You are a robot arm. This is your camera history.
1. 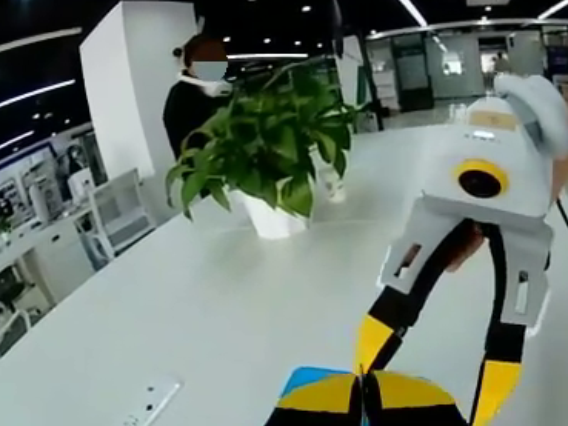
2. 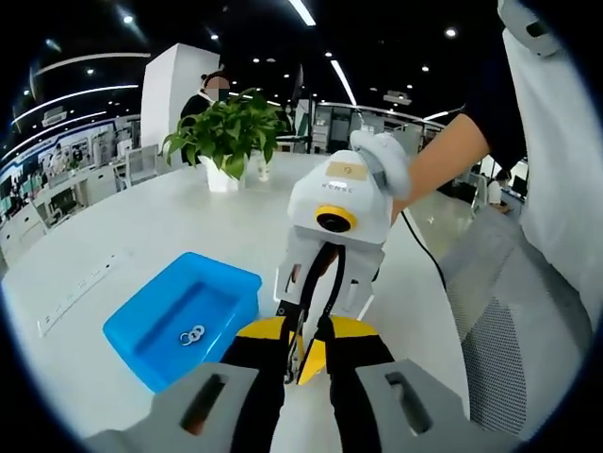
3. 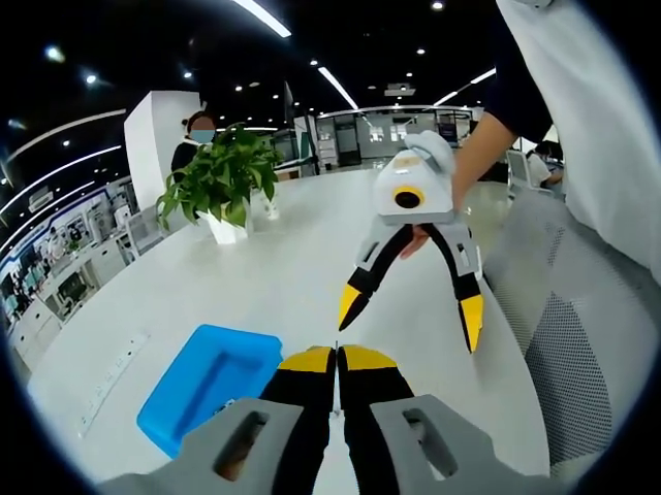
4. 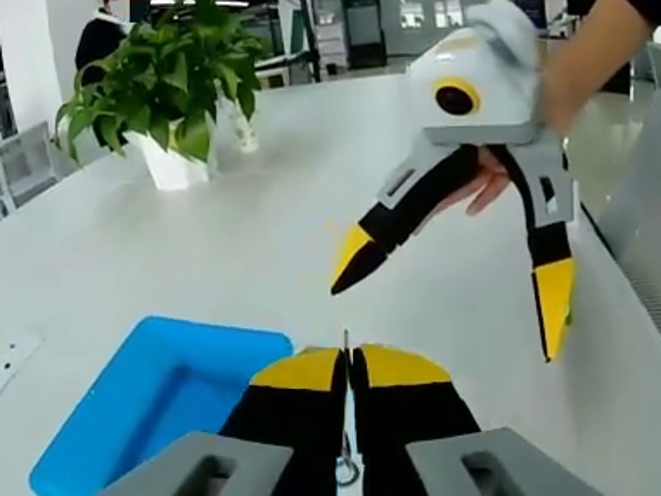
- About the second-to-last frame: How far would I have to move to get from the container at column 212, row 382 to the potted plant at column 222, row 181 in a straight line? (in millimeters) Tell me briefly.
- Straight line: 410mm.
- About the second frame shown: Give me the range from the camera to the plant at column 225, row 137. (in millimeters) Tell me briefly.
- Depth: 484mm.
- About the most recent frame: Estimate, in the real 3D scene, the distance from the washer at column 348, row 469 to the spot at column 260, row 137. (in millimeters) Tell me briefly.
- About 804mm apart.
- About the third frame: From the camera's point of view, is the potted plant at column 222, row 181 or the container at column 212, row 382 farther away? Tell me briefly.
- It would be the potted plant.
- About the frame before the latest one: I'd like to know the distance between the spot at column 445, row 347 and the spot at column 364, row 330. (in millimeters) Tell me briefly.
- Roughly 104mm.
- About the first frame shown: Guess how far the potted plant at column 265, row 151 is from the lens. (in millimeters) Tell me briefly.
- Around 564mm.
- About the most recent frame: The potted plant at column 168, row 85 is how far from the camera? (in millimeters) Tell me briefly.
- Estimated at 472mm.
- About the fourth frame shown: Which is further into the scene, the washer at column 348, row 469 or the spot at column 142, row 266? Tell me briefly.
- The spot at column 142, row 266 is deeper.
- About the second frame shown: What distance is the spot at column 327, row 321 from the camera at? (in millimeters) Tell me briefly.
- Depth: 97mm.
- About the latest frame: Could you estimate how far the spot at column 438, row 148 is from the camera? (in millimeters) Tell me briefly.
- About 231mm.
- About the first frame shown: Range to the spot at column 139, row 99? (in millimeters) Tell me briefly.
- That's 2839mm.
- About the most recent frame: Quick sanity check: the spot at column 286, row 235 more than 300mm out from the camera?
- Yes
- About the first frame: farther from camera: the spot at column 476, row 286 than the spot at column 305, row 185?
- No
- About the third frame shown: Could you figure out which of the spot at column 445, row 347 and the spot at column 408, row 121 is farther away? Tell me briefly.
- It's the spot at column 408, row 121.
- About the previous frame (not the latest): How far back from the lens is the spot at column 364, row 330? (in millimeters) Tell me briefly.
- The spot at column 364, row 330 sits about 262mm away.
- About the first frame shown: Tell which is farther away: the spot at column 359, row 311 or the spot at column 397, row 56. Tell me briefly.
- It's the spot at column 397, row 56.
